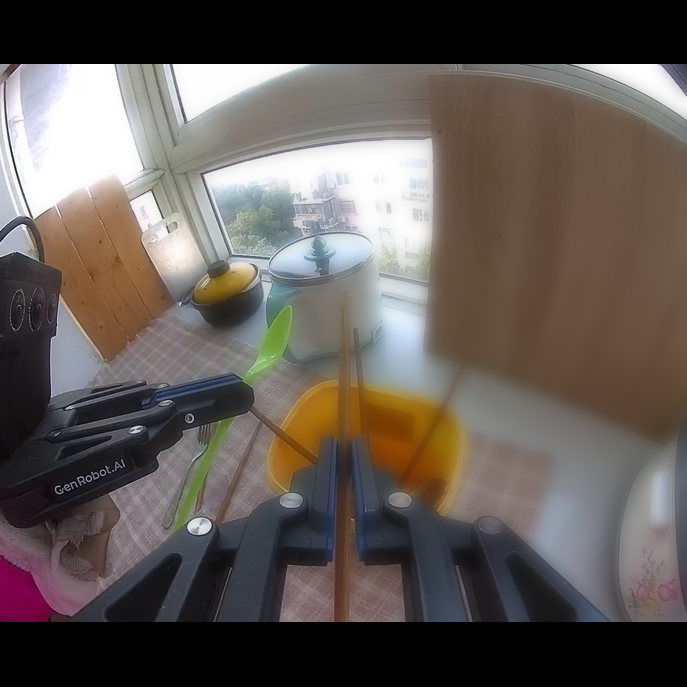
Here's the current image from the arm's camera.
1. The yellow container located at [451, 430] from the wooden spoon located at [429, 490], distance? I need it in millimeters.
51
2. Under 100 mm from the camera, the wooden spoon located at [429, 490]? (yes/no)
no
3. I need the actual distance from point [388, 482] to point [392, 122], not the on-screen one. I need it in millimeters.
432
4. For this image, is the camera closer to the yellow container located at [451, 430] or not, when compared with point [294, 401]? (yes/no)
yes
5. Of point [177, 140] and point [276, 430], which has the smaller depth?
point [276, 430]
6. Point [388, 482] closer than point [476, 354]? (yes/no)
yes
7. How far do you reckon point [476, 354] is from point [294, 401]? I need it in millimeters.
282
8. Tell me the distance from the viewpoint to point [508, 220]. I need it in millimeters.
288
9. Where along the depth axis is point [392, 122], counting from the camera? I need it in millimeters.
324
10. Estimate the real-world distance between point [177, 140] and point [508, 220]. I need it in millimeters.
766
